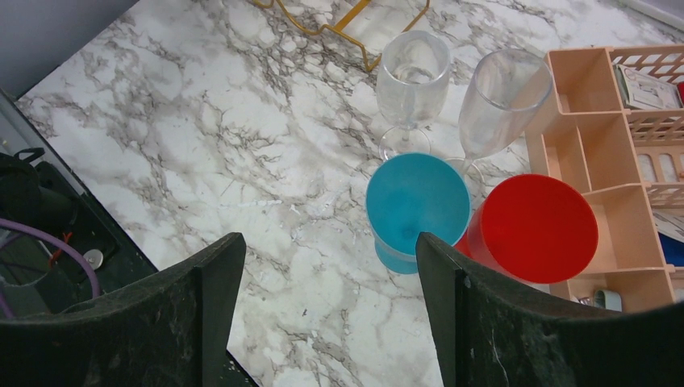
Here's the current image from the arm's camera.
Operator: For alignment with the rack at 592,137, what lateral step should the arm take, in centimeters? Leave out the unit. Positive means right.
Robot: +29.3
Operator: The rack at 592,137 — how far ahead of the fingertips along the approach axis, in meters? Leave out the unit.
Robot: 0.226
